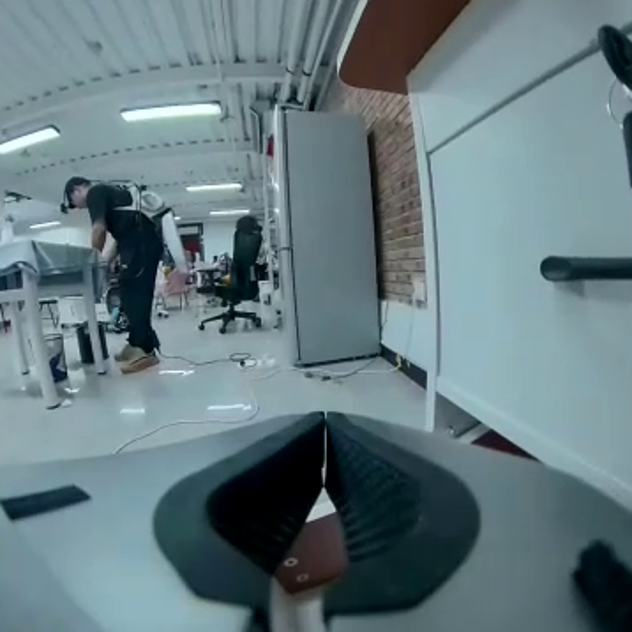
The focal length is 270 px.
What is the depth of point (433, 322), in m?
0.199
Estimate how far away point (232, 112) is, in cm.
321.2
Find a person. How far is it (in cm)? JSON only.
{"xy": [127, 272], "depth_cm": 142.7}
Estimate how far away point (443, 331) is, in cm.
18.9
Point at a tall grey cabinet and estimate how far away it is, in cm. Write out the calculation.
Location: (323, 230)
Opposite edges: (276, 240), (374, 234)
Size in pixels = sqrt((374 - 276)^2 + (240 - 234)^2) = 98 px
Actual size ≈ 57.1 cm
Depth = focal length * actual size / size in pixels = 270 * 57.1 / 98 = 157.3 cm
